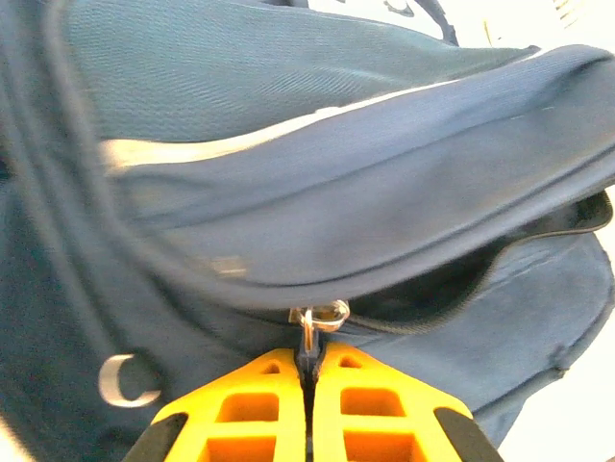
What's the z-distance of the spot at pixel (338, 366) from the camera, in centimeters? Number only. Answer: 8.0
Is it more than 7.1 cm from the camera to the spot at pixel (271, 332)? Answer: Yep.
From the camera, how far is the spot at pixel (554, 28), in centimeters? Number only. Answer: 66.8
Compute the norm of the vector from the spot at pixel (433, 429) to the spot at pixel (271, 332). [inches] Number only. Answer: 2.0
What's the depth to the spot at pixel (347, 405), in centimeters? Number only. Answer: 7.1
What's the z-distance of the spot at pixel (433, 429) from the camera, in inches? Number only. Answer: 2.2
